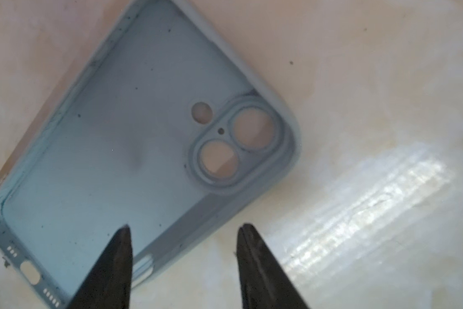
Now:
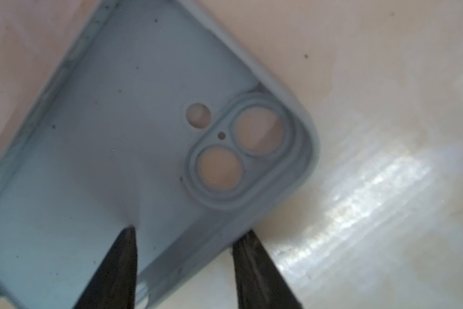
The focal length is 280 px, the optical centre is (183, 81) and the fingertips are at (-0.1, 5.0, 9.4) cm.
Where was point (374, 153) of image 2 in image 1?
[349, 149]
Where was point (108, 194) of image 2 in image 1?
[122, 177]
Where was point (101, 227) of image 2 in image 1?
[115, 204]
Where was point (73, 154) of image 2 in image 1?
[94, 140]
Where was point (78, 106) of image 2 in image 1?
[101, 99]
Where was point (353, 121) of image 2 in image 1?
[331, 121]
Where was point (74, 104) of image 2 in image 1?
[97, 98]
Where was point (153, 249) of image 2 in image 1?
[159, 226]
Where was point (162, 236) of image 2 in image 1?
[167, 215]
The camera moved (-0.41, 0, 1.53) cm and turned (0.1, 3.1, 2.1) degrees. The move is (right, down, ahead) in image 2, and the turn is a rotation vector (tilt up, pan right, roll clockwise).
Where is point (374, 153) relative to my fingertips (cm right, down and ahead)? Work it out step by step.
Match in image 1: (349, 149)
Lens distortion: small
Corrected for the turn = (349, 149) rotated by (-0.1, -3.1, -2.1) degrees = (331, 142)
Parallax in x = 331 − 374 = -43 px
Pixels from centre = 331 − 183 = 148 px
Depth = (focal length × move right − pixels from centre × move ahead) ÷ parallax = (280 × (-0.41) − 148 × 1.53) ÷ (-43) = (-114.8 − 226.44) ÷ (-43) = -341.24 ÷ (-43) = 7.9 cm
Right of the camera = (x − centre x) × depth ÷ focal length = (374 − 183) × 7.9 ÷ 280 = 5.4 cm
Down from the camera = (y − centre y) × depth ÷ focal length = (153 − 81) × 7.9 ÷ 280 = 2.0 cm
From the fingertips = (right, down, depth) − fingertips = (5.4, 2.0, 7.9) − (-0.1, 5.0, 9.4) = (5.5, -3.0, -1.5) cm
Would the fingertips close on that exact spot? no
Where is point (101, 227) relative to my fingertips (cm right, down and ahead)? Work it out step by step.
Match in image 1: (115, 204)
Lens distortion: small
Corrected for the turn = (115, 204) rotated by (-0.1, -3.1, -2.1) degrees = (103, 209)
Parallax in y = 209 − 227 = -18 px
Pixels from centre = 209 − 81 = 128 px
Depth = (focal length × move down − pixels from centre × move ahead) ÷ parallax = (280 × 0 − 128 × 1.53) ÷ (-18) = (0 − 195.84) ÷ (-18) = -195.84 ÷ (-18) = 10.9 cm
Right of the camera ≈ -3.2 cm
Down from the camera ≈ 5.3 cm
From the fingertips = (right, down, depth) − fingertips = (-3.2, 5.3, 10.9) − (-0.1, 5.0, 9.4) = (-3.1, 0.3, 1.5) cm
Would the fingertips close on that exact spot? maybe
